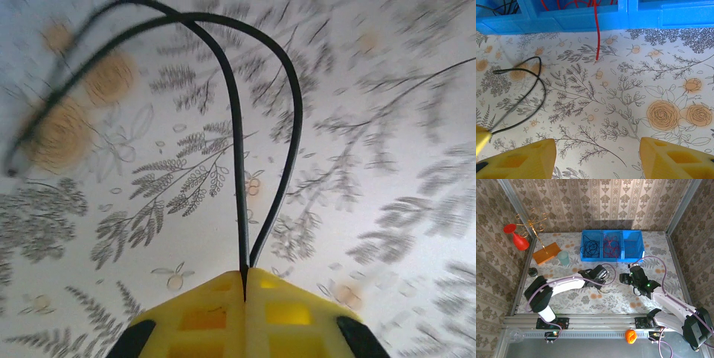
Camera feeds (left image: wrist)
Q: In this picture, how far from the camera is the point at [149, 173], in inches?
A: The point at [149, 173] sits about 6.1 in away.
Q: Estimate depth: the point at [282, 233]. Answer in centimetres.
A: Depth: 15.0 cm.
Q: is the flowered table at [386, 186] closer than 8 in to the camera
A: yes
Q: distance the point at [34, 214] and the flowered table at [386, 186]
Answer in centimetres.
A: Best guess: 18.9 cm.
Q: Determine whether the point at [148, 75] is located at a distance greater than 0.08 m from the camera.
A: yes
